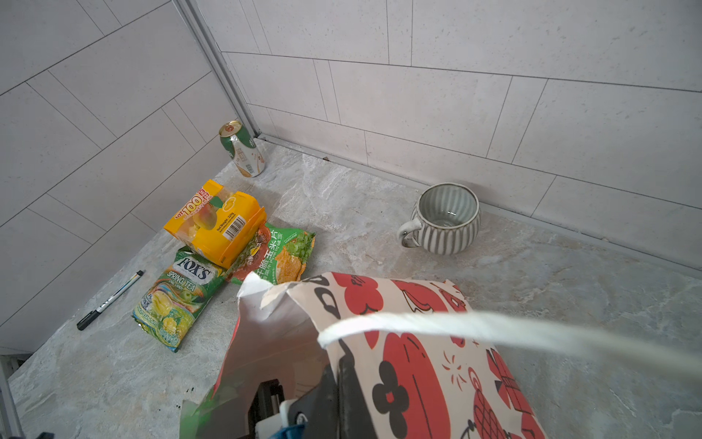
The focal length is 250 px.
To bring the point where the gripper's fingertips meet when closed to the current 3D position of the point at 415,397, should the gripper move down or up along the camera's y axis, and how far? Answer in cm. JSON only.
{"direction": "down", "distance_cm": 2.5}

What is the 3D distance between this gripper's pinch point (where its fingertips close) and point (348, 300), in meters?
0.047

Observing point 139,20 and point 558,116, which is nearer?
point 558,116

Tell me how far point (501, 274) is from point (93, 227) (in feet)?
2.694

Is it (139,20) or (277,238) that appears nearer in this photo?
(277,238)

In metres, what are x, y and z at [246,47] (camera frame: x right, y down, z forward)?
(-0.202, -0.388, 0.542)

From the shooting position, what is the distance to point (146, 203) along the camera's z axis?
618mm

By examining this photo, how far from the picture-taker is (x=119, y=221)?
23.05 inches

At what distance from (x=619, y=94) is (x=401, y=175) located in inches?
12.86

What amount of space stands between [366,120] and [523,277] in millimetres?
376

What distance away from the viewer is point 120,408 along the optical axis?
1.295 feet

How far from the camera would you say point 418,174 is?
1.699 ft

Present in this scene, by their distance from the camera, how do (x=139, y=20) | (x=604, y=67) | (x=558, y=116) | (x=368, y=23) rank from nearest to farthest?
(x=604, y=67), (x=558, y=116), (x=368, y=23), (x=139, y=20)

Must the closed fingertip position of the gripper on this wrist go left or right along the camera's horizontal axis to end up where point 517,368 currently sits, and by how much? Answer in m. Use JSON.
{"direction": "right", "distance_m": 0.228}

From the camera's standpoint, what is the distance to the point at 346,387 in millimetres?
77

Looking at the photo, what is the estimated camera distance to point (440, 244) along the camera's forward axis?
371 millimetres

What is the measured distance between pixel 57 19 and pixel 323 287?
2.182 feet

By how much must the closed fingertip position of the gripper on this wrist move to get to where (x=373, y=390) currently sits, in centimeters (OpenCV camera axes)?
(1.6, 1.3, 1.3)

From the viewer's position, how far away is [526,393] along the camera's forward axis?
29.7 cm

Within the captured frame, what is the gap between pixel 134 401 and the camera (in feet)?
1.298

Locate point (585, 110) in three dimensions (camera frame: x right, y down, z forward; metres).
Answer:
(0.295, -0.140, 0.294)

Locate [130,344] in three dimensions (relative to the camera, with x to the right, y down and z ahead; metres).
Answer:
(-0.382, 0.185, 0.452)

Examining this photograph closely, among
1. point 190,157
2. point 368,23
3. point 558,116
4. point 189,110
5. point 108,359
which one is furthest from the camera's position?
point 190,157

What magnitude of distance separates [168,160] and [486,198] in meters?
0.734

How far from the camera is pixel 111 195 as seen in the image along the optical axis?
1.831 ft

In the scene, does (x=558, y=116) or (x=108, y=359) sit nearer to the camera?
(x=558, y=116)

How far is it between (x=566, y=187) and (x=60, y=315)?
1023mm
